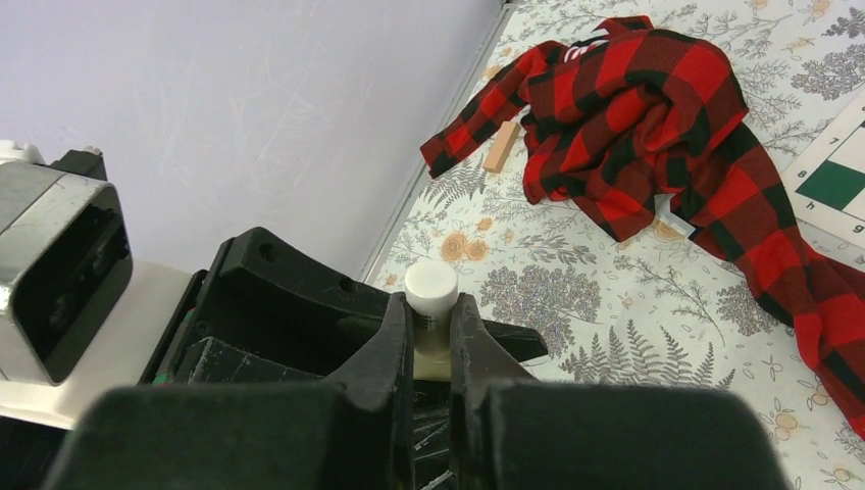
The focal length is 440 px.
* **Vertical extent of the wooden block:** 15 millimetres
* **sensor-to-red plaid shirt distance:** 393 millimetres
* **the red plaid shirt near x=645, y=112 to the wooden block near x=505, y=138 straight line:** 251 millimetres
